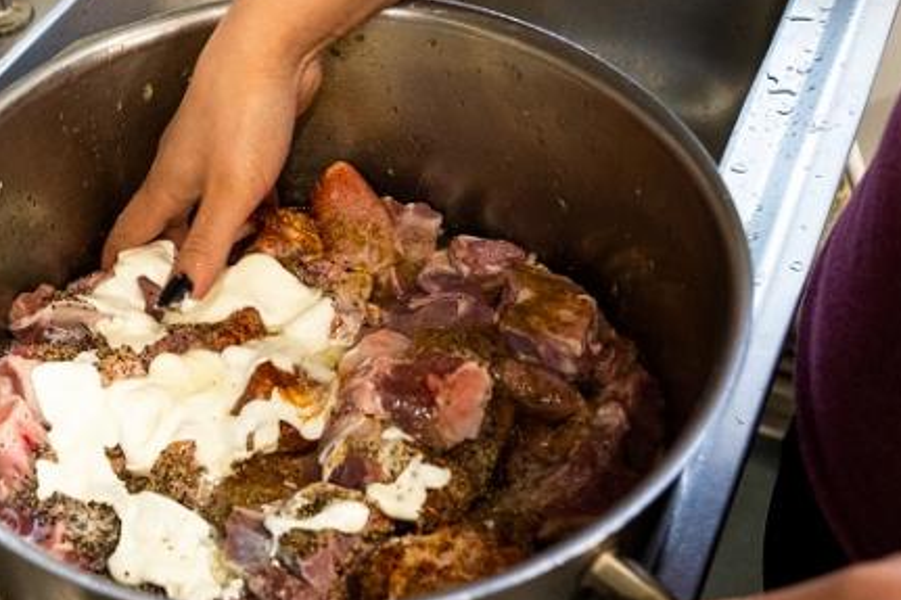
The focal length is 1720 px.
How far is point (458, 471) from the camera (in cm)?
80.2
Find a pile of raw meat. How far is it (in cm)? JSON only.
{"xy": [362, 421], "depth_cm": 80.9}
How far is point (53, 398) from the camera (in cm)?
83.6
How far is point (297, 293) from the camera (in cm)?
89.1
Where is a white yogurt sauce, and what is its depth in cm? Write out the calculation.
Location: (182, 412)
Edges: (107, 567), (266, 258)
Span in the image = sqrt((266 - 107)**2 + (567 - 258)**2) = 348 px
Physical span ~ 16.9 cm
Depth = focal length * physical span / span in the image = 1720 * 16.9 / 348 = 83.5 cm
